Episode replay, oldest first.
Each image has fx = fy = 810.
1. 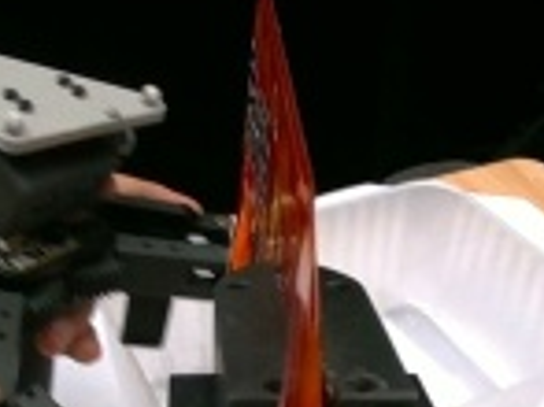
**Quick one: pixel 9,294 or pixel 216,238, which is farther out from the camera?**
pixel 216,238

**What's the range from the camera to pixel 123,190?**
312 mm

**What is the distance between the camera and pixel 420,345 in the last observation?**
515 mm

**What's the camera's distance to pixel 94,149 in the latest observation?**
273 mm

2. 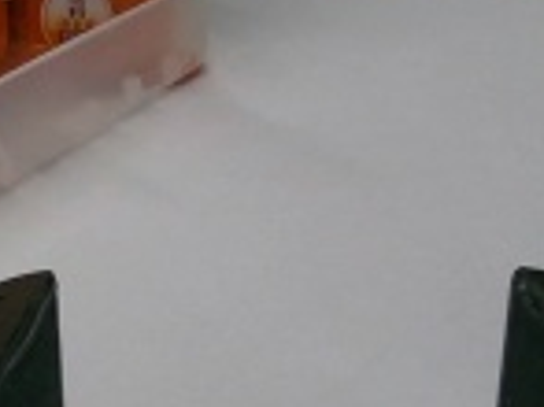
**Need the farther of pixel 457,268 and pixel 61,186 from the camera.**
pixel 61,186

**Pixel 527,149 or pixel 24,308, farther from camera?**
pixel 527,149

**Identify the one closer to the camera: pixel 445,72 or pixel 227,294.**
pixel 227,294

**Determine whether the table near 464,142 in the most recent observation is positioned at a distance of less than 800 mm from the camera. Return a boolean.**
true

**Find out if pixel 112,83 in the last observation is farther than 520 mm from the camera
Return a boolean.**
false

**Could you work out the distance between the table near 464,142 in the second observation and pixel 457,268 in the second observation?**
79 mm

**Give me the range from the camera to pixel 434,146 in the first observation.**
1637 mm

